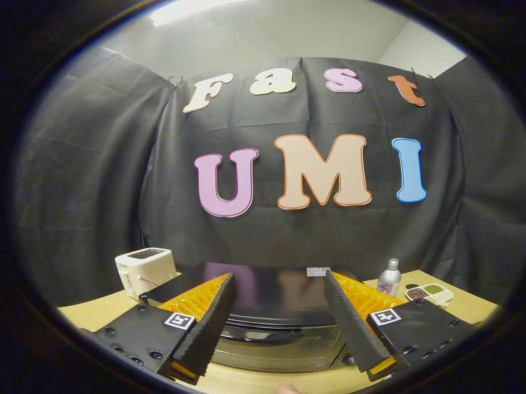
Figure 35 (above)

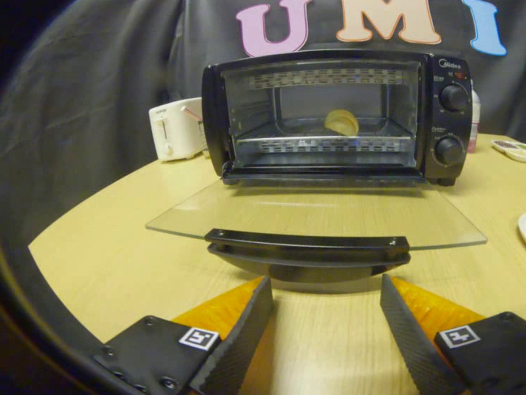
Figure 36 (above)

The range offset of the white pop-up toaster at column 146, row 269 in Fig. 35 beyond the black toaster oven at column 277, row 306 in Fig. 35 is 0.183 m.
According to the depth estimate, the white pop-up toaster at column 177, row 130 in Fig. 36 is 0.511 m from the camera.
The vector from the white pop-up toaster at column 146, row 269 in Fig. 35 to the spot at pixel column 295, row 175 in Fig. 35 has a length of 0.596 m.
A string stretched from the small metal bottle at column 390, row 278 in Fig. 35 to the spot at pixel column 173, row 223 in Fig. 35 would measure 0.865 m.
